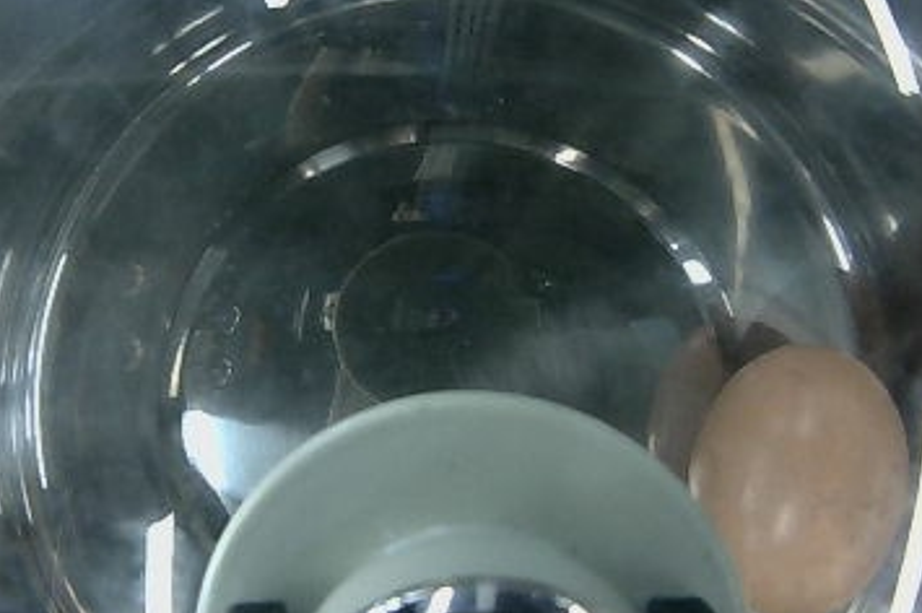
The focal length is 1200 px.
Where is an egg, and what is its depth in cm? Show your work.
Position in the image: (798, 476)
Endpoints: (753, 362), (860, 590)
Apparent span = √((860 - 753)² + (590 - 362)²) = 252 px
Physical span ≈ 4.8 cm
Depth = focal length × physical span / apparent span = 1200 × 4.8 / 252 = 22.9 cm
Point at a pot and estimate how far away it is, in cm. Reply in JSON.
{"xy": [567, 146], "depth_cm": 25.8}
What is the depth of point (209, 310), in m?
0.271
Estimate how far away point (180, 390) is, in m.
0.273
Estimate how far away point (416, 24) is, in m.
0.236
